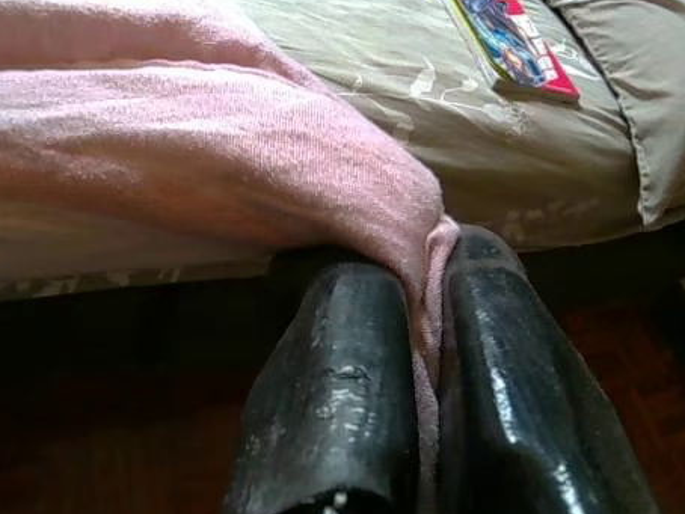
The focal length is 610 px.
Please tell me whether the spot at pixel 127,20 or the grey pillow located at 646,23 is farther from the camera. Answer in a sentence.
Comparing the spot at pixel 127,20 with the grey pillow located at 646,23, the object at greater depth is the grey pillow located at 646,23.
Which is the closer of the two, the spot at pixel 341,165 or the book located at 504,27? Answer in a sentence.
Looking at the spot at pixel 341,165 and the book located at 504,27, the camera sits closer to the spot at pixel 341,165.
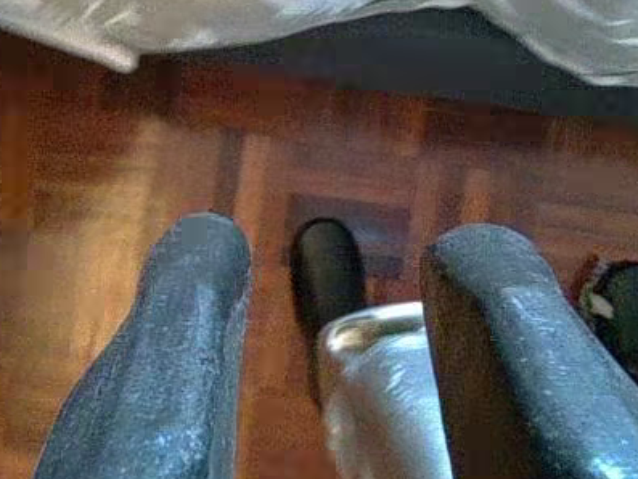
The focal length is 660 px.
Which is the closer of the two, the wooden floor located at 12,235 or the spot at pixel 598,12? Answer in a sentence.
Looking at the wooden floor located at 12,235 and the spot at pixel 598,12, the camera sits closer to the spot at pixel 598,12.
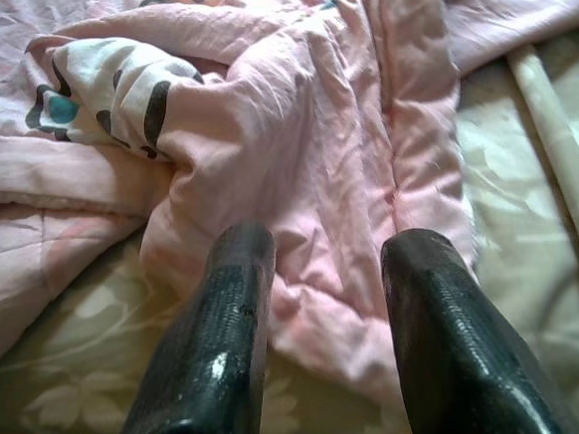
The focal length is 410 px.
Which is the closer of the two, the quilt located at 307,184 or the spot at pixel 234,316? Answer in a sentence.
Looking at the quilt located at 307,184 and the spot at pixel 234,316, the camera sits closer to the spot at pixel 234,316.
